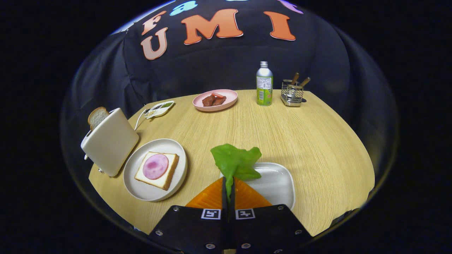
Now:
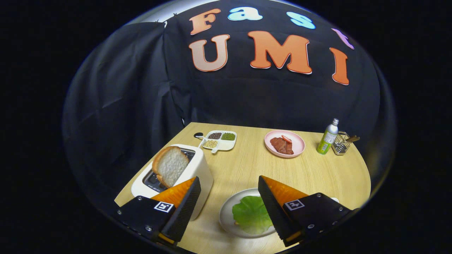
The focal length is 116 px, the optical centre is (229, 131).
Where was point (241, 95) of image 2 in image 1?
[182, 70]
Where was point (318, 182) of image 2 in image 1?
[246, 133]
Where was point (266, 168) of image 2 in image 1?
[187, 123]
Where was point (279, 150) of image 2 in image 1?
[205, 106]
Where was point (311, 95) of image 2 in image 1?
[249, 54]
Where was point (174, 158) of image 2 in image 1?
[100, 115]
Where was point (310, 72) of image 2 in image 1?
[241, 34]
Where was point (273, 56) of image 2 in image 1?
[202, 31]
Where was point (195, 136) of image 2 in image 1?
[144, 112]
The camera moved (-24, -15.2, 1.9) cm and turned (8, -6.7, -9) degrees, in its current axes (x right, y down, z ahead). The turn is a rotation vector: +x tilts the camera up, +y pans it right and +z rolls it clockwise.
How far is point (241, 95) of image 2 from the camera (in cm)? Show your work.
Match in image 1: (182, 70)
Lens distortion: too large to triangulate
Depth ≈ 70.5 cm
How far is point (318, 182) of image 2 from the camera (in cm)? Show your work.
Match in image 1: (246, 133)
Lens distortion: too large to triangulate
Depth ≈ 28.1 cm
